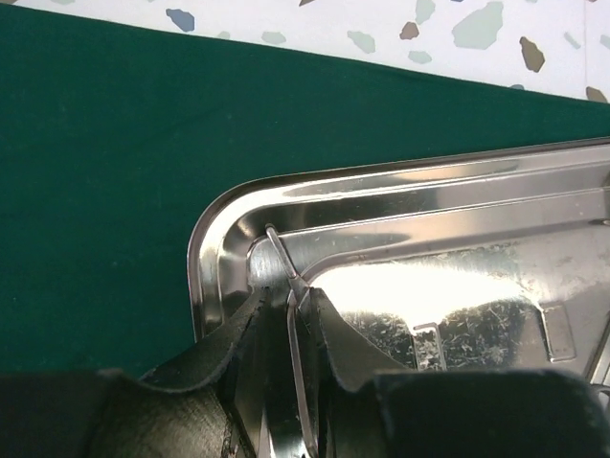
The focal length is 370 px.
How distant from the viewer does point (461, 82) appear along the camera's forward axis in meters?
0.180

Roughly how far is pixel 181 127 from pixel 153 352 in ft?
0.319

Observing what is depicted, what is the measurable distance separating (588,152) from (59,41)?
252 mm

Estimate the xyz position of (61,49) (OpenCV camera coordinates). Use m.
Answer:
(-0.112, -0.082, 0.172)

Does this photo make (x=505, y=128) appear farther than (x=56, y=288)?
Yes

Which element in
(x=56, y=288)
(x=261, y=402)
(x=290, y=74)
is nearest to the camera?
(x=261, y=402)

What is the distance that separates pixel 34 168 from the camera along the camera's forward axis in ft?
0.533

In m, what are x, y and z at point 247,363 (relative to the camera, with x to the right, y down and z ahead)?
(-0.013, 0.031, 0.085)

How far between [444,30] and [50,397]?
213mm

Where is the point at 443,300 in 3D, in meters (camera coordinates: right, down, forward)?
(0.060, 0.031, 0.160)

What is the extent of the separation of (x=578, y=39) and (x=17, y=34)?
273mm

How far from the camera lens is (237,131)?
0.556 ft

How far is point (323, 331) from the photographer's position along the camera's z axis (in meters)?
0.097

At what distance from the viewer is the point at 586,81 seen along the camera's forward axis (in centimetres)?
18.6

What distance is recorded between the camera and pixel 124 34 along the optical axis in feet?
0.574

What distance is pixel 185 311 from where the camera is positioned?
0.155 metres

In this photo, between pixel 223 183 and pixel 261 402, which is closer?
pixel 261 402

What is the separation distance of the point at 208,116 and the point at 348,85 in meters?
0.067

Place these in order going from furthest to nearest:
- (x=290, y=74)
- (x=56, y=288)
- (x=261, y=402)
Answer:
(x=290, y=74), (x=56, y=288), (x=261, y=402)

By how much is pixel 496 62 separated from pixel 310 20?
0.095 m

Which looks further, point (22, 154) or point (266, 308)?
point (22, 154)

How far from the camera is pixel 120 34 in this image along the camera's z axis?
17.5 centimetres

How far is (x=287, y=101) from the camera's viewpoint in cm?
17.3
